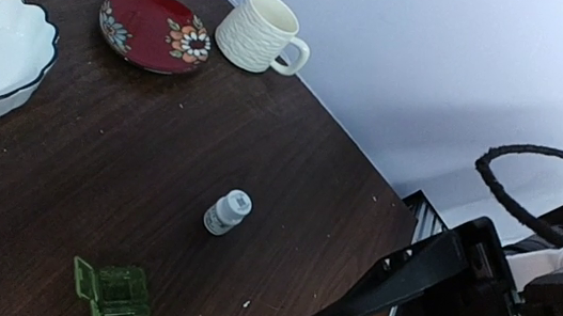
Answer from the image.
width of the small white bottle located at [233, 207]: 2.9 cm
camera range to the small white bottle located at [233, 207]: 31.8 cm
